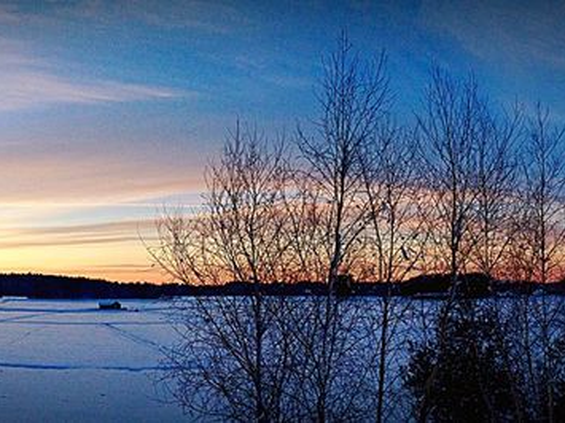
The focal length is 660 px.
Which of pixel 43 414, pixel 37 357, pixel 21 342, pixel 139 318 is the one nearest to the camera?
pixel 43 414

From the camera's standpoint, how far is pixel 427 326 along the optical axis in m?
11.2

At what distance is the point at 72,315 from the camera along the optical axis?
4391 centimetres

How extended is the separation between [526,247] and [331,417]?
4270 millimetres

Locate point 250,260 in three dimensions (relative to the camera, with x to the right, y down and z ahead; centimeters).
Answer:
(-56, 83, 1134)

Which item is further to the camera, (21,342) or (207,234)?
(21,342)

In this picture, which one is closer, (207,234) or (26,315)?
(207,234)

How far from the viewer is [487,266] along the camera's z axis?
446 inches

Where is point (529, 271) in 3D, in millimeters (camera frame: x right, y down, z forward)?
(4031, 988, 11548)

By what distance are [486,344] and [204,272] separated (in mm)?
5009

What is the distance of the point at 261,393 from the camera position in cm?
1108

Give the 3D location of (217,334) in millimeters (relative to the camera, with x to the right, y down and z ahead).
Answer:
(-1123, 2107, 11230)

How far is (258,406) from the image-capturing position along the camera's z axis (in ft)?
35.6

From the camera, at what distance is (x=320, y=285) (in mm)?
11015

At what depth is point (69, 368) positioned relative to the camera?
19315mm

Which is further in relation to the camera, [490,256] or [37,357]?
[37,357]

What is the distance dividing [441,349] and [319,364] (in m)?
2.22

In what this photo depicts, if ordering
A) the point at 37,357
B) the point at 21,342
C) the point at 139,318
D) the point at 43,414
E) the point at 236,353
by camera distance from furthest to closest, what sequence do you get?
the point at 139,318, the point at 21,342, the point at 37,357, the point at 43,414, the point at 236,353

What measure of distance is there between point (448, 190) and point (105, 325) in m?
27.8

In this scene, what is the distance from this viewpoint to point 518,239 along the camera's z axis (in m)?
11.5

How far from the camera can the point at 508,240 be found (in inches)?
449

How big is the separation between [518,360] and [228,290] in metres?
4.92

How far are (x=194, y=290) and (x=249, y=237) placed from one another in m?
1.39
